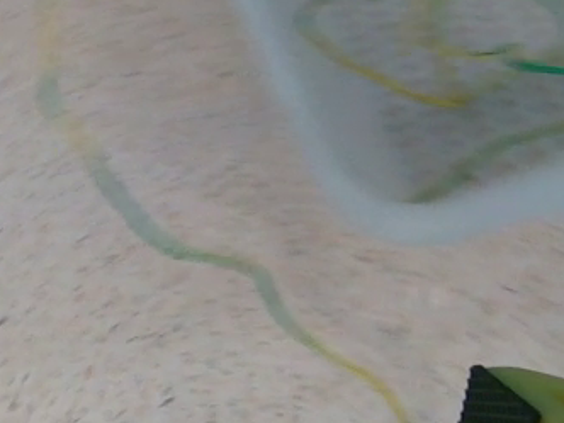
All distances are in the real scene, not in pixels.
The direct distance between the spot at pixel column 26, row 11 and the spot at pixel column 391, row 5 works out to 9.2 inches.
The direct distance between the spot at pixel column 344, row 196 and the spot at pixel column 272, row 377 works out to 4.8 inches.
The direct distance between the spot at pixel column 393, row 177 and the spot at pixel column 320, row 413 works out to 4.5 inches.
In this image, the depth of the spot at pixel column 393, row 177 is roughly 12.9 inches.
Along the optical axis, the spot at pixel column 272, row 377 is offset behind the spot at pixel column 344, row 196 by 3.4 inches.
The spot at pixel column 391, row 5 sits 14.0 inches from the camera.
